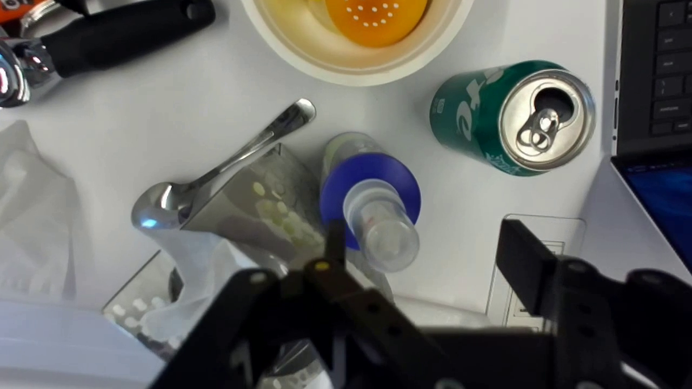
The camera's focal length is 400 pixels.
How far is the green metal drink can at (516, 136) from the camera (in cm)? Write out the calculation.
Actual size ≈ 6.3 cm
Edges: (503, 66), (524, 175)
Size in pixels = √((524 - 503)² + (175 - 66)²) = 111 px
Distance = focal length × actual size / size in pixels = 400 × 6.3 / 111 = 22.7 cm
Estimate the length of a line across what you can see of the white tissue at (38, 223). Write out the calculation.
Actual size ≈ 12.7 cm
Edges: (38, 152), (38, 300)
Size in pixels = 300 - 152 = 148 px
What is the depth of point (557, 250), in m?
0.370
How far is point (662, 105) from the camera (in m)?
0.329
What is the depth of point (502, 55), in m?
0.323
